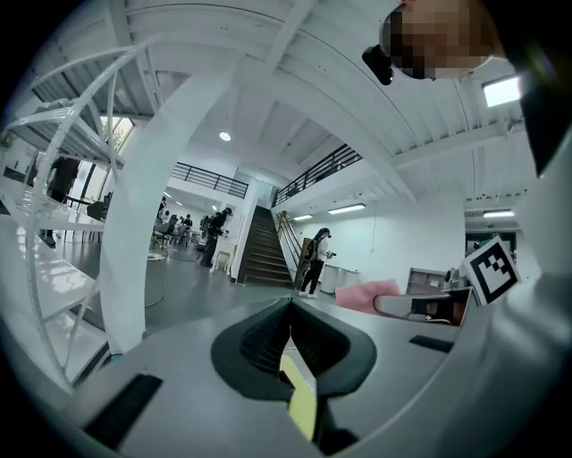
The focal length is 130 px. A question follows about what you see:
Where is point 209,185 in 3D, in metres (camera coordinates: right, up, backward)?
(-3.449, 1.999, -5.260)

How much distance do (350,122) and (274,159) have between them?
496.4 cm

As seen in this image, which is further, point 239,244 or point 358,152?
point 239,244

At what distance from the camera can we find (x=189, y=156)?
4.676 m

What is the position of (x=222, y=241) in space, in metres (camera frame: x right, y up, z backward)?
(-1.586, -0.239, -3.036)

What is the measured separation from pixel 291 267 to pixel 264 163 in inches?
180.86

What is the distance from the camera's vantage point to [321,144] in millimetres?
4494

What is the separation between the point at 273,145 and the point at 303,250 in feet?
14.763

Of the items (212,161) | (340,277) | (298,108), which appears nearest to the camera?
(298,108)

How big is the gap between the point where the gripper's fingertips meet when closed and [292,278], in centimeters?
354.0

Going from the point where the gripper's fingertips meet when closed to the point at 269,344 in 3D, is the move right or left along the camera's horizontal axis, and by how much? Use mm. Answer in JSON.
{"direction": "left", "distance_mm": 20}

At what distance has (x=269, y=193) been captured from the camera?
649.9 centimetres

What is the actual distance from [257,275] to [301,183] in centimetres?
352.1

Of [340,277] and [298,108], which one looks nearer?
[298,108]

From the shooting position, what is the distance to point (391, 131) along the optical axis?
1254mm

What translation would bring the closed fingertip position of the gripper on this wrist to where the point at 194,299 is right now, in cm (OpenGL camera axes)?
(-129.4, -88.0, -140.3)

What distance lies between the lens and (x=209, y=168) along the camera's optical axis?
5185 millimetres

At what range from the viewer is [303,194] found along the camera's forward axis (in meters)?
4.097

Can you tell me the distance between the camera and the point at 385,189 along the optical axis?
8.332ft

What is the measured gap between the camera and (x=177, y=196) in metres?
4.568

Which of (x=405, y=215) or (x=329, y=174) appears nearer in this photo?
(x=405, y=215)

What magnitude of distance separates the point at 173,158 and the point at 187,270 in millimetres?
2443

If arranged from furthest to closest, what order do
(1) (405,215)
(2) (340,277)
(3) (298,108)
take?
(2) (340,277) → (1) (405,215) → (3) (298,108)

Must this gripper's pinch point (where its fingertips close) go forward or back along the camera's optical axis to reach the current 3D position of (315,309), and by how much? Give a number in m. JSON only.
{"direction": "back", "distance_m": 0.027}

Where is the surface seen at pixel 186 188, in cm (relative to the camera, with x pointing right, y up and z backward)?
(-424.1, 178.6, -469.4)

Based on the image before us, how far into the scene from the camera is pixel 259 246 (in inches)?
153.22

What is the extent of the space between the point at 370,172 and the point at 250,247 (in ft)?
9.169
